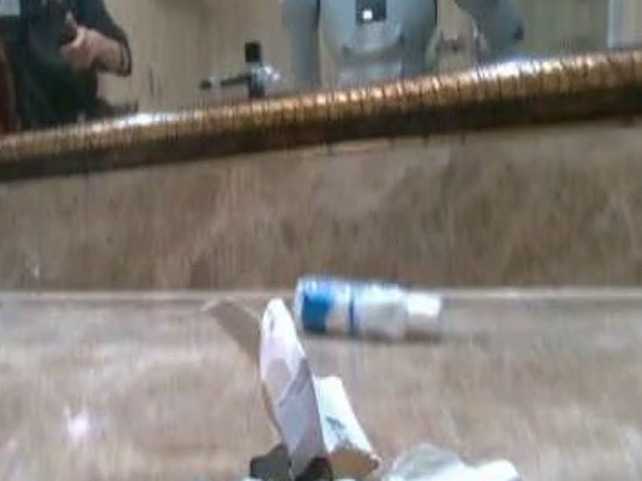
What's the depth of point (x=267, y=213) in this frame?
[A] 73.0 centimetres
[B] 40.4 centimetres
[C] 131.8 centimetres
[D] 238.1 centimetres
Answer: A
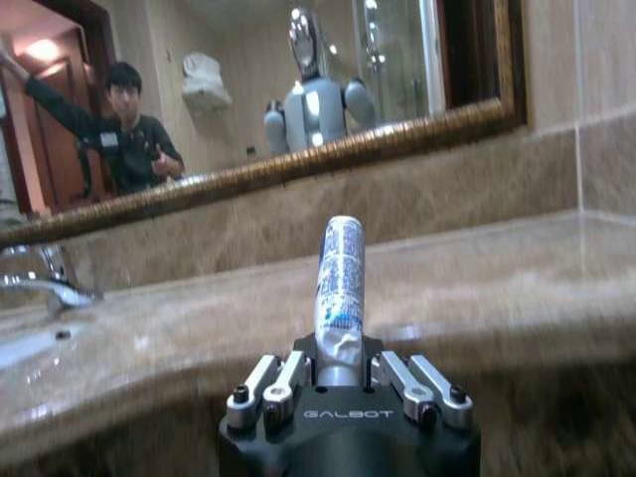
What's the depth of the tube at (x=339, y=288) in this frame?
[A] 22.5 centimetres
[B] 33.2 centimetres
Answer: A
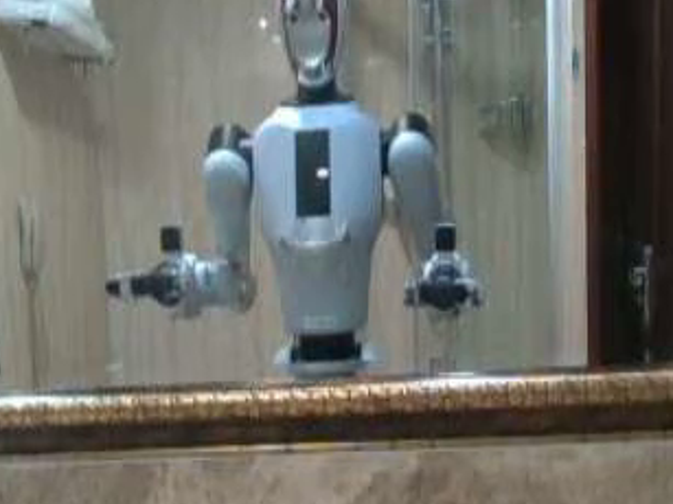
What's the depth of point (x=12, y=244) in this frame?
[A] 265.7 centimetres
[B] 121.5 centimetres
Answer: A
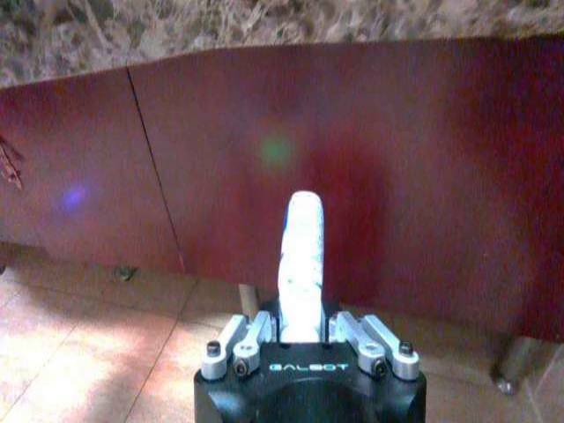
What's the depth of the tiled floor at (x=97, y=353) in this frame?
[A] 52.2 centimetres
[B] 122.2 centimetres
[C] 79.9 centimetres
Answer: C
